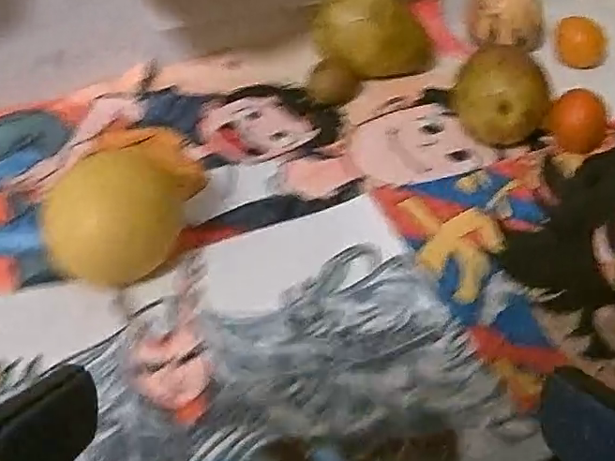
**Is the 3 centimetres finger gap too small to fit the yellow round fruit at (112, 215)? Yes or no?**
Yes.

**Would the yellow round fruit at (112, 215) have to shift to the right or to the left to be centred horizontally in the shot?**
right

